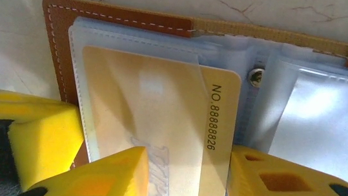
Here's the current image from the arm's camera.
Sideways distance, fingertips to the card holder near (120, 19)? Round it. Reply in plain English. Relative to the jaws, the side-to-side position of the card holder near (120, 19) is 2 centimeters left.
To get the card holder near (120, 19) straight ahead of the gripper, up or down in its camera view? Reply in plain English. In the wrist camera image, pointing straight at the card holder near (120, 19) requires the gripper to move up.
